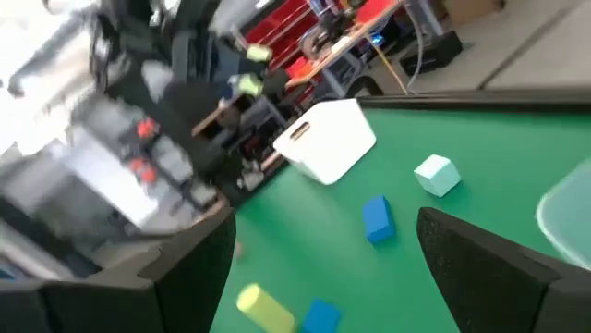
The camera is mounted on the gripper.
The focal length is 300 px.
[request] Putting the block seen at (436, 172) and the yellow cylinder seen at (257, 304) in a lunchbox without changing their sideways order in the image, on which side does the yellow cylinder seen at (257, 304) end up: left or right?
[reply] left
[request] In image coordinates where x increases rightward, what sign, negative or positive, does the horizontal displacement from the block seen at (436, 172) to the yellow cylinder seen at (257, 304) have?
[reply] negative
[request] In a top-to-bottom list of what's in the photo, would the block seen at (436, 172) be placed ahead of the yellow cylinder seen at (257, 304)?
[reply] yes
